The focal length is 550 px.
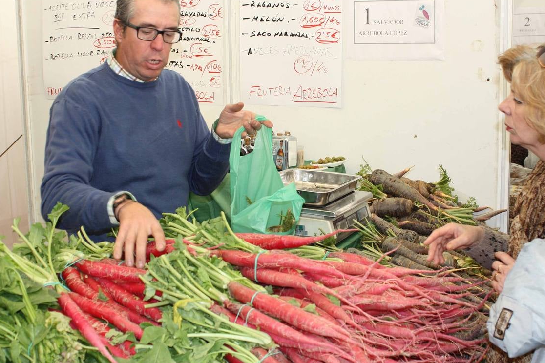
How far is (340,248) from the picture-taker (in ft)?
8.01

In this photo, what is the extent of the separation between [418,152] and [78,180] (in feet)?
8.03

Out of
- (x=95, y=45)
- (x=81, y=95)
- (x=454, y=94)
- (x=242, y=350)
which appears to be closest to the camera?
(x=242, y=350)

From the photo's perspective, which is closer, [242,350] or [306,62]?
[242,350]

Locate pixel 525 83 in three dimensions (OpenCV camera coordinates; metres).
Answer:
(0.77, -0.30, 1.65)

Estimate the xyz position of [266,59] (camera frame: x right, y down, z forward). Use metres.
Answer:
(-0.04, -0.89, 3.99)

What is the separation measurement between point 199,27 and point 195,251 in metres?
2.78

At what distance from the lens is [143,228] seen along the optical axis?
1.74 meters

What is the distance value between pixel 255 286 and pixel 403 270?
534 mm

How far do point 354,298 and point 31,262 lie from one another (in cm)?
99

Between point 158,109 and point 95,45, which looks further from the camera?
point 95,45

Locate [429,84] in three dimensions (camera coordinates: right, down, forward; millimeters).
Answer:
(1066, -656, 3670)

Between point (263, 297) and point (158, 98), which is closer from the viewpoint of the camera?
point (263, 297)

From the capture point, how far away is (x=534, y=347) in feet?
4.65

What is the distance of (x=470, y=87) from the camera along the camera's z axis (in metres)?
3.60

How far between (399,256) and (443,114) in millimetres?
1465

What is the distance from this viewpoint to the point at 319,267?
1677mm

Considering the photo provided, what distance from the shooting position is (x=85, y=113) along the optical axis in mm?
2260

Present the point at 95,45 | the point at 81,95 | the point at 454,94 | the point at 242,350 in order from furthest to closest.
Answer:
1. the point at 95,45
2. the point at 454,94
3. the point at 81,95
4. the point at 242,350

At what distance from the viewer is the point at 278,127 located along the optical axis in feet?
13.2

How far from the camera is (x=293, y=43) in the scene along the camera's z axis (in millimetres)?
3915

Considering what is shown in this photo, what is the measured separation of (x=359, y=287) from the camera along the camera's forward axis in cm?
164

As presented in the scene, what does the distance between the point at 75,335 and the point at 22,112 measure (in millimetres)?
3765
